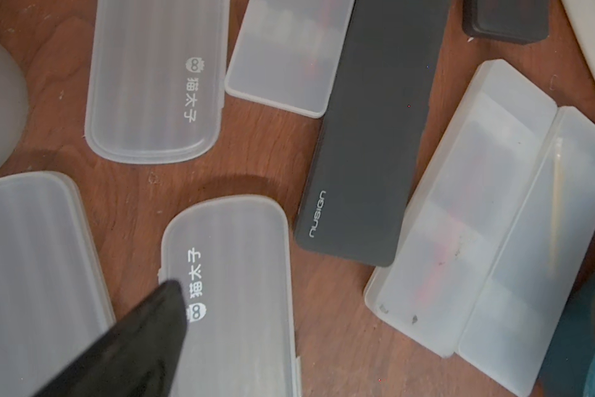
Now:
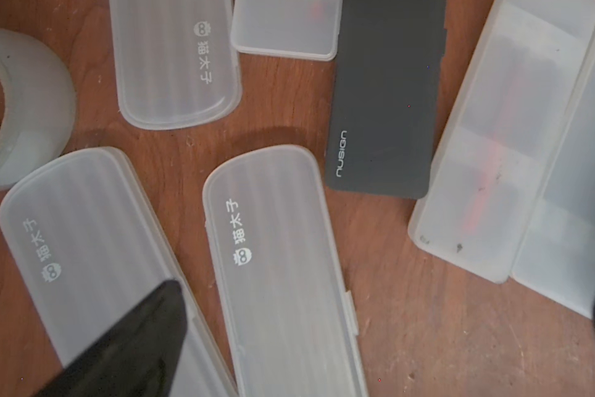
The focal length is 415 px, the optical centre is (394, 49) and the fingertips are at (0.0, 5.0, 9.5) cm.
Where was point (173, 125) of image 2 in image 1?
[138, 159]
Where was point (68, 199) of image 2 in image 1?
out of view
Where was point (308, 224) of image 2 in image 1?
[268, 281]
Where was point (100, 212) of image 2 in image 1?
[36, 247]
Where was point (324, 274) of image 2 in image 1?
[276, 337]
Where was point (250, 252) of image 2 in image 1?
[205, 308]
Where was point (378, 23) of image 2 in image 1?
[371, 90]
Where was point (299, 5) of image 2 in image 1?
[297, 59]
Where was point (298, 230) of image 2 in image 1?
[256, 287]
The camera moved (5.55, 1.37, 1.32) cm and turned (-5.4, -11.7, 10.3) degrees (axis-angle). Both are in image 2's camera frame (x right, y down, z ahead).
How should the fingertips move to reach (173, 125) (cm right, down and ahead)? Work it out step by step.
Match in image 1: (138, 159)
Lens distortion: small
Corrected for the turn = (138, 159) rotated by (5.4, 11.7, -10.3) degrees = (264, 142)
Disparity in x = 264 − 173 = 91 px
Pixels from centre = 264 − 394 = -130 px
Depth = (focal length × move right − pixels from centre × move ahead) / disparity = (415 × 5.55 − (-130) × 1.32) / 91 = (2303.25 − (-171.6)) / 91 = 2474.85 / 91 = 27.2 cm
Right of the camera ≈ -14.6 cm
Down from the camera ≈ 4.6 cm
Offset = (right, down, depth) − fingertips = (-14.6, 4.6, 27.2) − (0.0, 5.0, 9.5) = (-14.6, -0.4, 17.7) cm
Between the fingers? no
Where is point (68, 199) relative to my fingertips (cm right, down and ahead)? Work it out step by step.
Match in image 1: out of view, so can't triangulate
Depth ≈ 25.6 cm
Right of the camera ≈ -20.2 cm
Down from the camera ≈ 8.6 cm
Offset = (right, down, depth) − fingertips = (-20.2, 8.6, 25.6) − (0.0, 5.0, 9.5) = (-20.2, 3.6, 16.1) cm
Between the fingers? no
